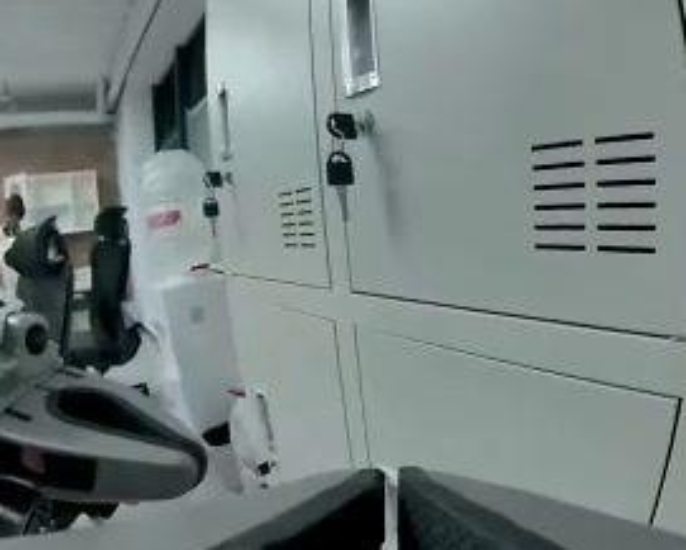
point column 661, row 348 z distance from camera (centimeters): 15.6
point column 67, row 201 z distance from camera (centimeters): 416.5
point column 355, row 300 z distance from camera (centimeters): 35.5
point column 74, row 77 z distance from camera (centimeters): 383.7
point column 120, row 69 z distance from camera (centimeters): 354.0
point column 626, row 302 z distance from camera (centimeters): 17.0
